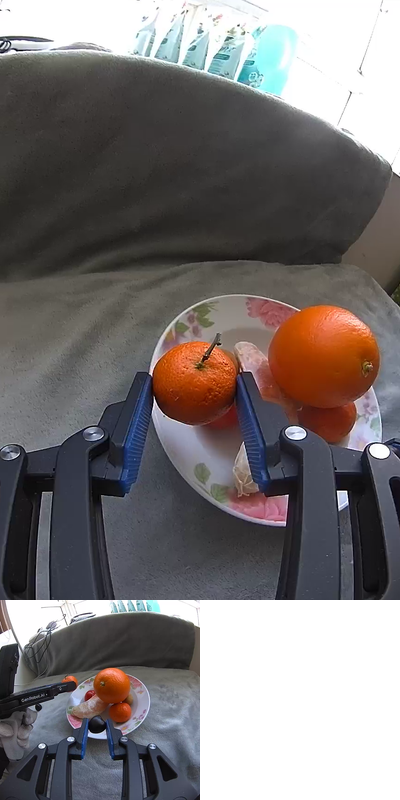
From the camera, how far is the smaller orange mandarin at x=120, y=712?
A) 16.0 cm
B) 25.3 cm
A) 16.0 cm
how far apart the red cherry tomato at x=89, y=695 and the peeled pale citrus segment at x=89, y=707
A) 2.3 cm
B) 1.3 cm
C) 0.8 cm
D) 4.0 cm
D) 4.0 cm
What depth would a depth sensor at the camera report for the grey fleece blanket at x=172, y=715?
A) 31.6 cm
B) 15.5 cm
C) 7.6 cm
B) 15.5 cm
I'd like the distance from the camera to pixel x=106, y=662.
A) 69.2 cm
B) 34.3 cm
B) 34.3 cm
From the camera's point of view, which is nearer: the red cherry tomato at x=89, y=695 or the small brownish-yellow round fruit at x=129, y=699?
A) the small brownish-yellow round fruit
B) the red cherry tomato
A) the small brownish-yellow round fruit
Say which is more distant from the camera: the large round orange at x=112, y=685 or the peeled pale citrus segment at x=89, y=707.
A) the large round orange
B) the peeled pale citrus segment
B) the peeled pale citrus segment
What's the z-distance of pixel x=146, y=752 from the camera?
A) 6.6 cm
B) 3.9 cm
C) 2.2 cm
A) 6.6 cm
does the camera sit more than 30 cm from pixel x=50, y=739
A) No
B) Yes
A) No
